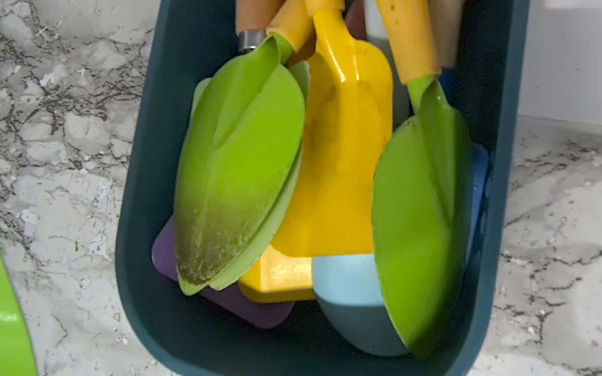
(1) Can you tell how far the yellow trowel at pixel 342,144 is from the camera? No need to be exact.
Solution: roughly 204 mm
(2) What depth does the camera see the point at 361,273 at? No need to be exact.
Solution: roughly 211 mm
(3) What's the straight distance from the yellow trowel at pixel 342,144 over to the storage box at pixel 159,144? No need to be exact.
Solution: roughly 86 mm
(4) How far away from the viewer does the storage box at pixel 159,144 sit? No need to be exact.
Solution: roughly 231 mm
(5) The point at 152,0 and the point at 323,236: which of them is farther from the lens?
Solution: the point at 152,0
